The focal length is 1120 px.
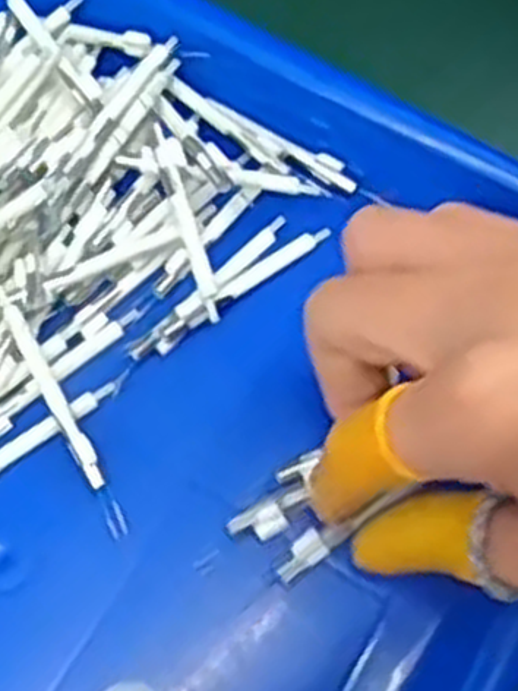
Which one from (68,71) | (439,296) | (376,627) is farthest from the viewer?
(68,71)

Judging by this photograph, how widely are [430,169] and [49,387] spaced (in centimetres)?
12.7

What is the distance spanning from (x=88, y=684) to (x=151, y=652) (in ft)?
0.057

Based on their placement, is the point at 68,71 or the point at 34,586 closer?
the point at 34,586

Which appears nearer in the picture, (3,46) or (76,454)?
(76,454)

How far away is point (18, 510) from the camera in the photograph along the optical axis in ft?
0.968

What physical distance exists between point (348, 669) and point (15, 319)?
0.412ft

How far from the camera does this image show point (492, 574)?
10.30 inches

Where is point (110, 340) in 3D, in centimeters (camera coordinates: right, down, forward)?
(-4.2, -0.1, 31.4)

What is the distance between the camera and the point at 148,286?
1.046 feet

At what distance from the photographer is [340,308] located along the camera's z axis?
0.861 feet

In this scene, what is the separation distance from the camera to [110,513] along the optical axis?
0.297 m

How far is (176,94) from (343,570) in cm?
15.1

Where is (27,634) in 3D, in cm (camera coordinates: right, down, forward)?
(-5.9, 7.3, 28.7)

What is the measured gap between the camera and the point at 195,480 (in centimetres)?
30.2

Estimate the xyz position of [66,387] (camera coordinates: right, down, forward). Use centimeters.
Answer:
(-5.3, 1.1, 30.5)

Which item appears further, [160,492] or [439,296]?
[160,492]

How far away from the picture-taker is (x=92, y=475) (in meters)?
0.297

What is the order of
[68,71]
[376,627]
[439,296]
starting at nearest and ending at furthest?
[439,296], [376,627], [68,71]

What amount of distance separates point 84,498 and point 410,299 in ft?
0.345

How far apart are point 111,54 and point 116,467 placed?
0.432 feet

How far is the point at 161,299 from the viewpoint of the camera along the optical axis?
12.54 inches

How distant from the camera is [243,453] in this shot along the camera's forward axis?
308 millimetres
